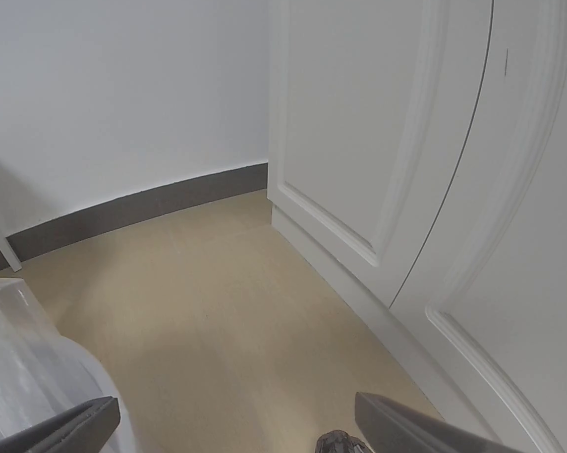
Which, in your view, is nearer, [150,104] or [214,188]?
[150,104]

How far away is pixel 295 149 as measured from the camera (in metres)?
0.509

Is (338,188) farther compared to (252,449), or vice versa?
(338,188)

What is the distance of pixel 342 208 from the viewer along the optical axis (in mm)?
440

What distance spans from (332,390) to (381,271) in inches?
7.91

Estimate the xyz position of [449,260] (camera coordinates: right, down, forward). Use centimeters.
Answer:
(20.1, 3.3, 28.8)

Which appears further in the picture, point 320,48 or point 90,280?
point 90,280

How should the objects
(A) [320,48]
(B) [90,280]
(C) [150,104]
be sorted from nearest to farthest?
(A) [320,48] < (B) [90,280] < (C) [150,104]

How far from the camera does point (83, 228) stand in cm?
59.5

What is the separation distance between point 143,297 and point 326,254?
0.393 meters

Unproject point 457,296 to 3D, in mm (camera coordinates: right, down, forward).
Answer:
(217, 76, 283)

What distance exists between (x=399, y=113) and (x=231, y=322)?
1.370 feet

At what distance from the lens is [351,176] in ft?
1.320

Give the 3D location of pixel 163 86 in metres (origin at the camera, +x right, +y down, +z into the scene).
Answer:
(-0.282, -0.365, 0.570)

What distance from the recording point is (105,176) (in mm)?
585

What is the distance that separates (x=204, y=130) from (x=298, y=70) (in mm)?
365

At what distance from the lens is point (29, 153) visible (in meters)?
0.433

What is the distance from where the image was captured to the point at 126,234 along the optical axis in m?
0.642

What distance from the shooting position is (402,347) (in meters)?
0.388

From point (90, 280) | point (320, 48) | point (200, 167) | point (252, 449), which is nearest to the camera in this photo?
point (252, 449)

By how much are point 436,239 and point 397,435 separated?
0.936ft

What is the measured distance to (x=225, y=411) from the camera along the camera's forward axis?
305mm

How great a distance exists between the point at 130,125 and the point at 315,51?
1.555 feet
